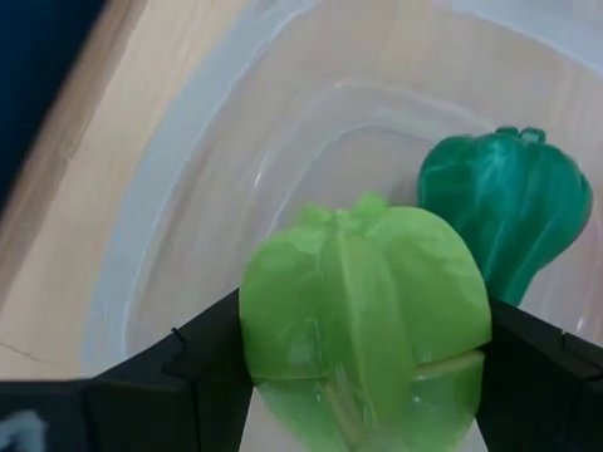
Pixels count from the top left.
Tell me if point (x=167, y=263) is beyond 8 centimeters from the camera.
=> yes
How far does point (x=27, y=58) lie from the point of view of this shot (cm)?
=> 15.2 centimeters
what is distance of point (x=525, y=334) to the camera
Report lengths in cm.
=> 7.0 centimeters
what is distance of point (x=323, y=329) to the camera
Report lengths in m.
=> 0.078 meters
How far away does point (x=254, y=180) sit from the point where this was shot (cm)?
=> 15.7 centimeters
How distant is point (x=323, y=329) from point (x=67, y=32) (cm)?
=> 15.4 centimeters
